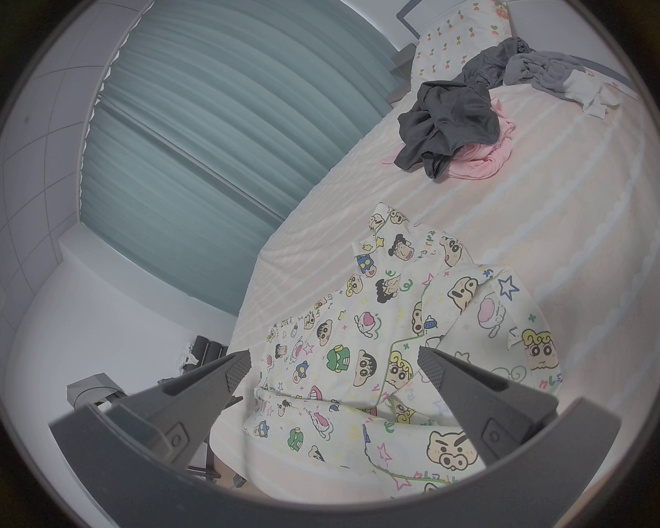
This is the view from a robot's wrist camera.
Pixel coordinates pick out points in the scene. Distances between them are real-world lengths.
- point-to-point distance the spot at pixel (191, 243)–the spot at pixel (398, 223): 1.945 m
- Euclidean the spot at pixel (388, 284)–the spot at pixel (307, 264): 0.355 m
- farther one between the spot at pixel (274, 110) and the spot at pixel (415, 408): the spot at pixel (274, 110)
